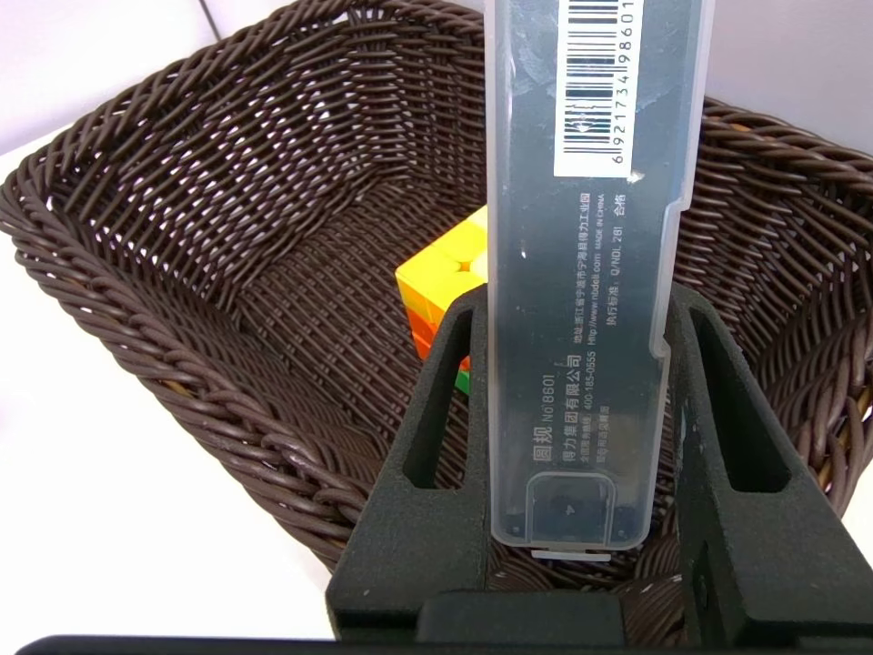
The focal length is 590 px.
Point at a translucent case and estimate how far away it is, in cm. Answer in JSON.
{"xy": [595, 60], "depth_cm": 9.0}
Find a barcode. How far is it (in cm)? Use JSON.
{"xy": [591, 157], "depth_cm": 9.6}
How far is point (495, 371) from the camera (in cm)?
11.0
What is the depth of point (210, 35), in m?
0.461
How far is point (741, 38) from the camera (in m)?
0.217
